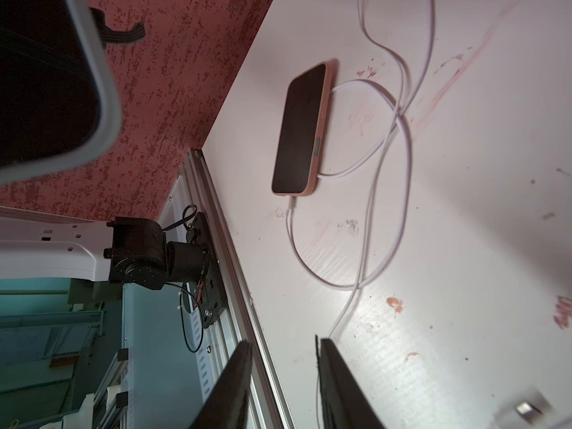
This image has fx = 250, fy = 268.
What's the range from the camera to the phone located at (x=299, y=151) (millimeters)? 293 mm
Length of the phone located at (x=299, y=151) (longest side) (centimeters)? 14.9 cm
